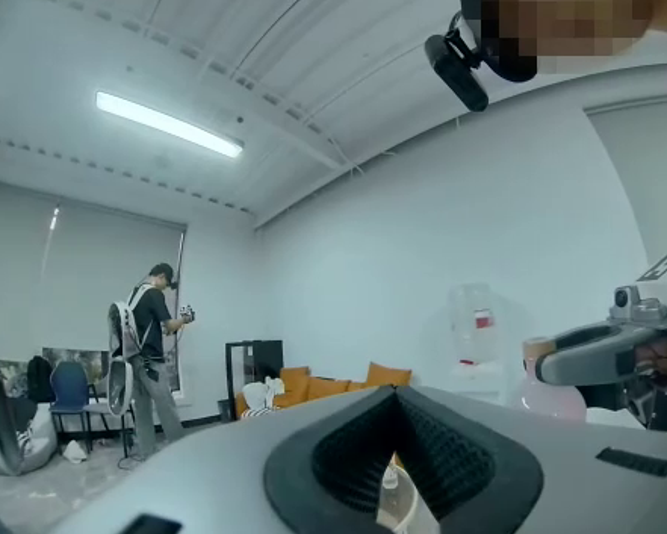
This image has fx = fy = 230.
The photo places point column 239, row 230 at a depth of 12.3 feet.
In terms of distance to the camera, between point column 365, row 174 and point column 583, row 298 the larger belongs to point column 365, row 174.
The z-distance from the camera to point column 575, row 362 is 0.3 feet.
